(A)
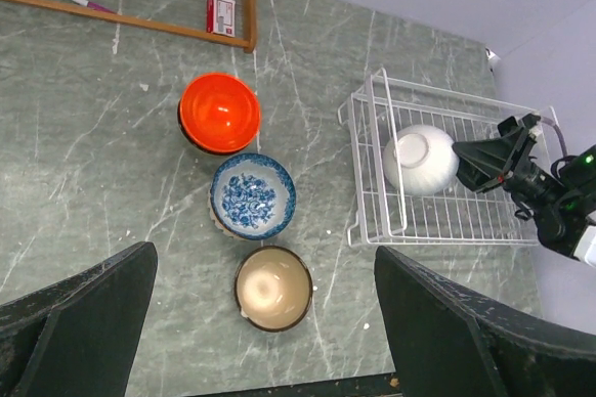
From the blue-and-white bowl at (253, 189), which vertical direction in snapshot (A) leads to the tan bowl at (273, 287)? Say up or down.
Down.
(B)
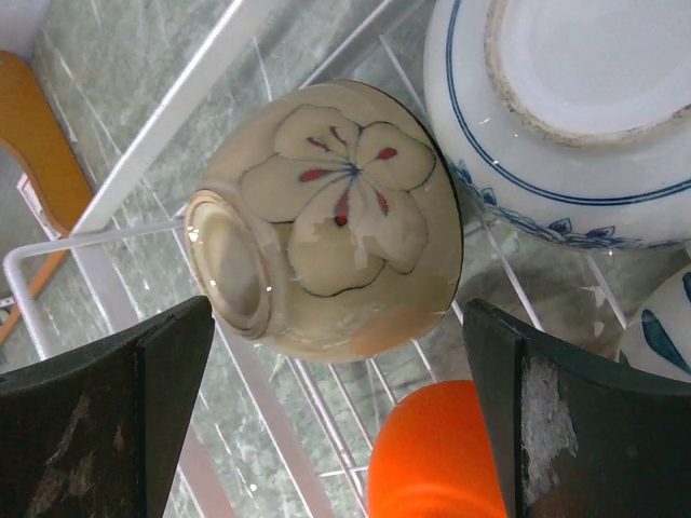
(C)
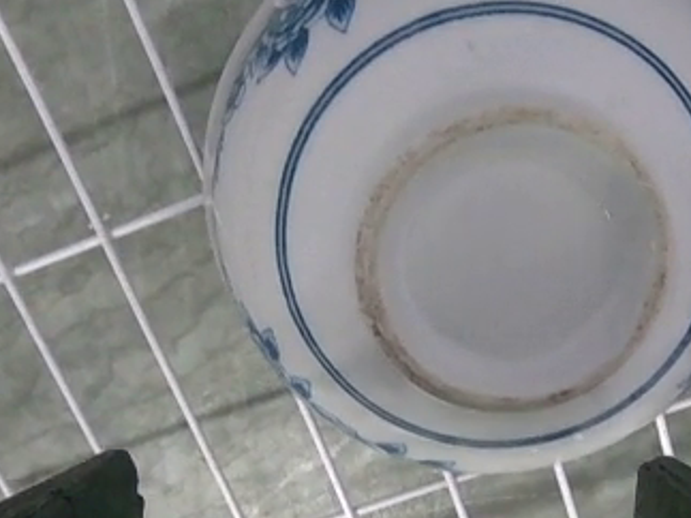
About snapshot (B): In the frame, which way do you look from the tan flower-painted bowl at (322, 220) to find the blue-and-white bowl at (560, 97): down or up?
Up.
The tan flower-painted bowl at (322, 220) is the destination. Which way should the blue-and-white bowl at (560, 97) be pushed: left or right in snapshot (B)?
Left.
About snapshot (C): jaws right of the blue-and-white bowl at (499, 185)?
No.
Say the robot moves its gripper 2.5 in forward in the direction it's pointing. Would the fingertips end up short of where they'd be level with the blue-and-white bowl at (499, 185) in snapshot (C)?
No.
